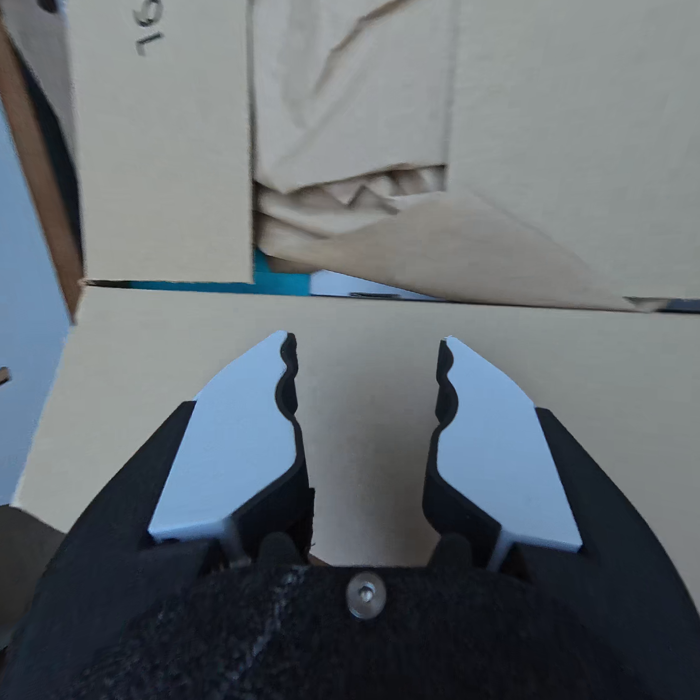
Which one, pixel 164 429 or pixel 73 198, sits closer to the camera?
pixel 164 429

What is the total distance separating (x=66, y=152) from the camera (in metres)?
0.511

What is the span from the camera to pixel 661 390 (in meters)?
0.140

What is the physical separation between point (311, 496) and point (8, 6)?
2885 mm

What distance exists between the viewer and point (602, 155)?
148 mm

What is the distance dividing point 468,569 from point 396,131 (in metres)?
0.201

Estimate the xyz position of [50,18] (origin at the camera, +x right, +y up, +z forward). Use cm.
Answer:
(-136.7, 151.4, 170.7)

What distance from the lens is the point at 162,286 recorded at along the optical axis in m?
0.306

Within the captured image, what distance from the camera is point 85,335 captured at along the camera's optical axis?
0.288 m

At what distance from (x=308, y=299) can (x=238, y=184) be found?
0.088m

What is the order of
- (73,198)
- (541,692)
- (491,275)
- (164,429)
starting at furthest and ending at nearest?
(73,198) → (491,275) → (164,429) → (541,692)

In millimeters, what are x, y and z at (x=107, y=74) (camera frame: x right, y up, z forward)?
(-175, 199, 265)

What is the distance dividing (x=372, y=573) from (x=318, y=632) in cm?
1.0

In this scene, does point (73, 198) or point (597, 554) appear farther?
point (73, 198)

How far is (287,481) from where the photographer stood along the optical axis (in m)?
0.069

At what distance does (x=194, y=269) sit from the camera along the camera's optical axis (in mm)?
247

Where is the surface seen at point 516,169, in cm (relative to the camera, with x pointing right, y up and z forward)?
(8.1, 8.6, 16.2)

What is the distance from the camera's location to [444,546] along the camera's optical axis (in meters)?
0.056

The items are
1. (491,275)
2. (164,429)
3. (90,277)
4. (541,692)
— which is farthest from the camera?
(90,277)

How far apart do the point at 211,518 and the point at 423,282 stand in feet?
0.498

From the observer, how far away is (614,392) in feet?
0.481

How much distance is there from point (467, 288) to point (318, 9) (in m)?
0.168

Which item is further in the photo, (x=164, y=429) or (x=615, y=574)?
(x=164, y=429)
